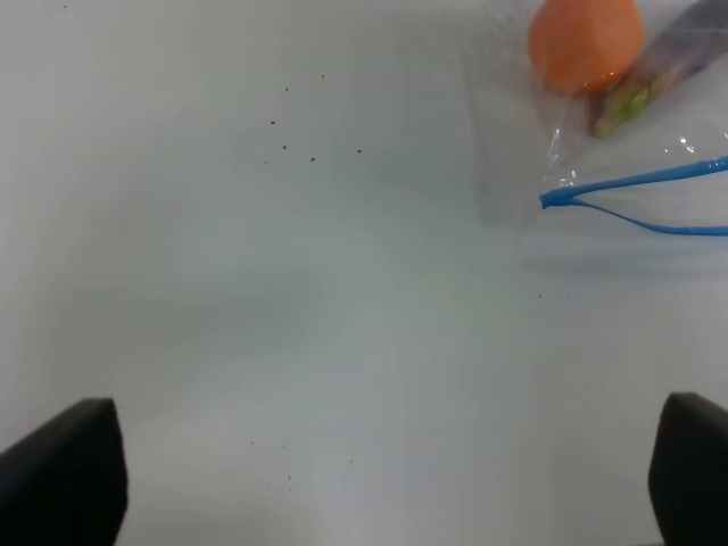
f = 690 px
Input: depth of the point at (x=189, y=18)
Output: 52.5 centimetres
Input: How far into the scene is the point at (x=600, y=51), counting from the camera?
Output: 47.9 centimetres
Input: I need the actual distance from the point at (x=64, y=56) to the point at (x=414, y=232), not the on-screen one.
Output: 28.6 centimetres
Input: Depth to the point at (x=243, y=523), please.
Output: 37.1 centimetres
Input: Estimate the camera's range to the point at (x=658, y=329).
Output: 43.0 centimetres
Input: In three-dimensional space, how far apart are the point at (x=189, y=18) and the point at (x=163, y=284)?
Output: 21.5 centimetres
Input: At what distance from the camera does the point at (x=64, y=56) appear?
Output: 50.8 centimetres
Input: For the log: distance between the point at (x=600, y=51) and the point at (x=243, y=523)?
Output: 37.9 centimetres
